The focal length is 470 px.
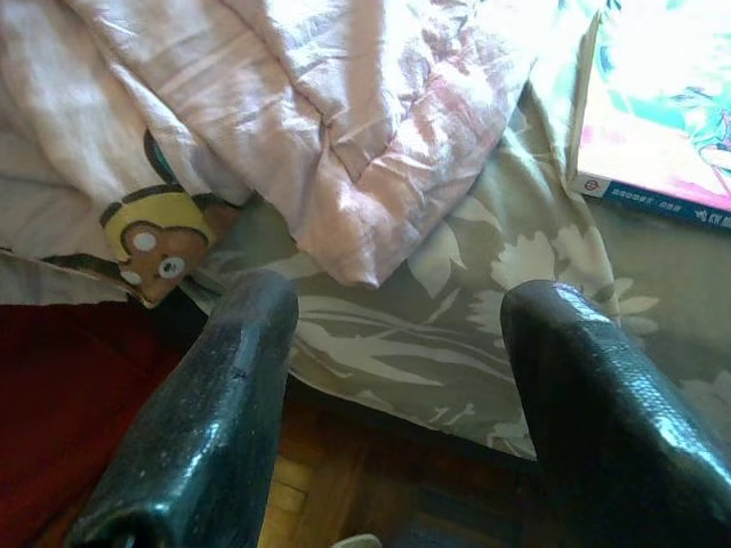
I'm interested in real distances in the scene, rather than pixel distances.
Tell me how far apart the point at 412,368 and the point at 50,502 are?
0.46 metres

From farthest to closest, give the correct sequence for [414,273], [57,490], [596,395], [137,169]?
[57,490], [414,273], [137,169], [596,395]

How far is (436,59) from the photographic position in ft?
0.78

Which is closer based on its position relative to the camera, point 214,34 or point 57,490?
point 214,34

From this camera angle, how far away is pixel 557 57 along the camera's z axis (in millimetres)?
259

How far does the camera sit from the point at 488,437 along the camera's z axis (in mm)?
377

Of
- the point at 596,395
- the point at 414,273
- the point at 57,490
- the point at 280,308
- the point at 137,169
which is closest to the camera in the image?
the point at 596,395

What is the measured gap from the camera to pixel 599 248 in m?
0.23

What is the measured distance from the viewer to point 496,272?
0.796 feet

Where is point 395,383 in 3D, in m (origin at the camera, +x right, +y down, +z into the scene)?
(0.021, 0.079, 0.333)

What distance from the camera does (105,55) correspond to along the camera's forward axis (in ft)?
0.70

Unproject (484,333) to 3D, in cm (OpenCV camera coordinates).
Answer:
(7.0, 3.5, 27.1)

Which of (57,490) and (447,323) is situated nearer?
(447,323)

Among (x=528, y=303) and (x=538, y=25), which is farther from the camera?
(x=538, y=25)

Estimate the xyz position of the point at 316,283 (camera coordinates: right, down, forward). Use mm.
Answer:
(-30, 6, 276)

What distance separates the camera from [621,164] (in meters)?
0.22

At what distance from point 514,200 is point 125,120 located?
7.58 inches

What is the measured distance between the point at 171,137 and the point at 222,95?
0.100 feet

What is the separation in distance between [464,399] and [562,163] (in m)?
0.18

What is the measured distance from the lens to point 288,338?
9.1 cm

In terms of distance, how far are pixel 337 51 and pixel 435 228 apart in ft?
0.33

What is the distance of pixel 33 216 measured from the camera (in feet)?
0.80

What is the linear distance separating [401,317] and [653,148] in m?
0.16
